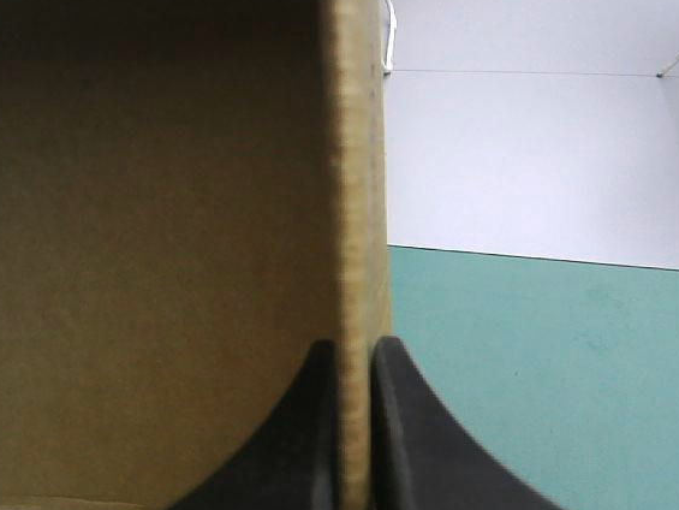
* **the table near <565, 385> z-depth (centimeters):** 53.0
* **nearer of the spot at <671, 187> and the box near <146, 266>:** box near <146, 266>
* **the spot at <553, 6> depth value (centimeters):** 86.1
